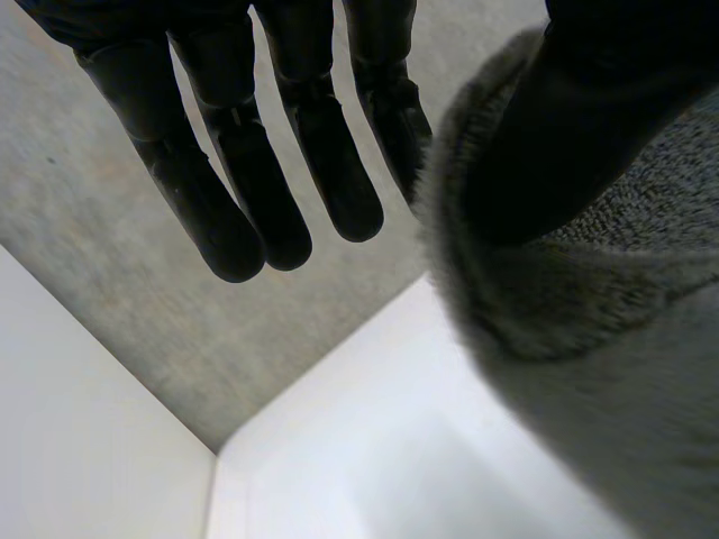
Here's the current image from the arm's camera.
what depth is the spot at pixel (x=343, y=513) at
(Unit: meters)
It's 0.39 m away.
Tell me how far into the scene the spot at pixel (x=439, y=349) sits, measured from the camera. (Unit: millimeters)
Maybe 513 mm.
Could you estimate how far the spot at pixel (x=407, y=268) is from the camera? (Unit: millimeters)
Its depth is about 735 mm.
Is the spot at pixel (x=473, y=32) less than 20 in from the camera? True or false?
False.
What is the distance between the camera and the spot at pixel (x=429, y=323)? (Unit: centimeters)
Estimated at 58 cm.
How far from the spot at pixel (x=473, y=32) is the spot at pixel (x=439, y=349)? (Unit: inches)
Somewhere around 21 in.
